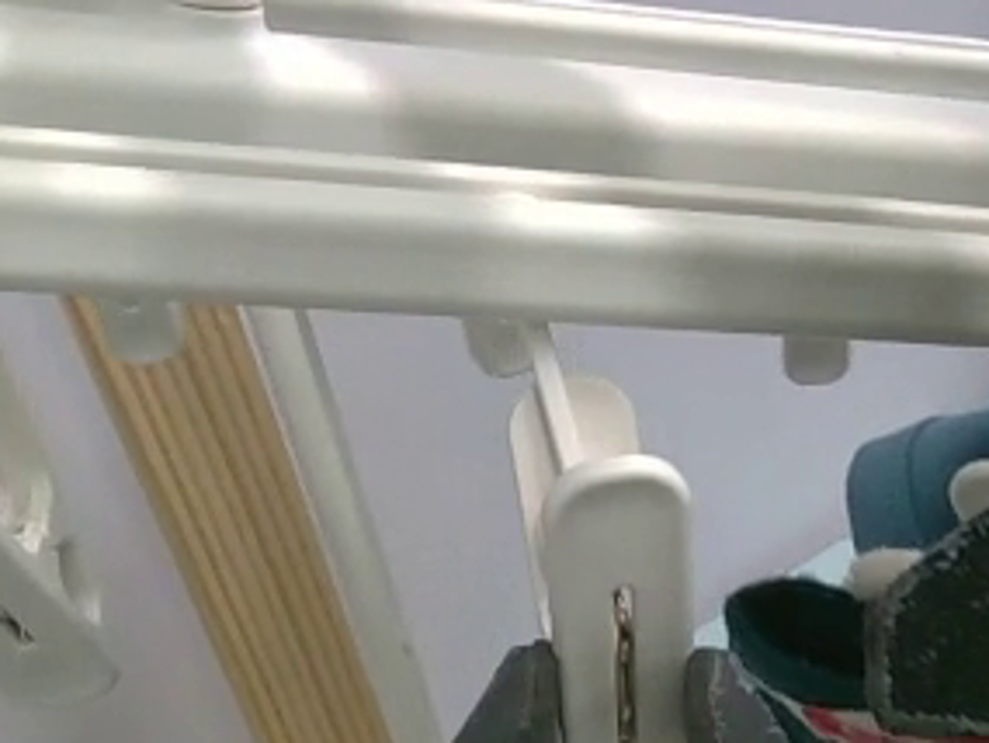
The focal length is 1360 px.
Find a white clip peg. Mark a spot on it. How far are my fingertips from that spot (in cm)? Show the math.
Where the fingertips would meet: at (607, 664), depth ≈ 14.9 cm
White clip peg: at (605, 505), depth ≈ 14.2 cm
Forward = object depth − fingertip depth = 14.2 − 14.9 = -0.7 cm
Right of the fingertips ≈ 0.0 cm
Down from the fingertips ≈ -1.8 cm
Total distance = √(forward² + right² + down²) = √((-0.7)² + 0.0² + (-1.8)²) = 1.9 cm
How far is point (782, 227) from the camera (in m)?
0.146
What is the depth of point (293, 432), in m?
0.439
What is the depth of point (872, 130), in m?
0.159
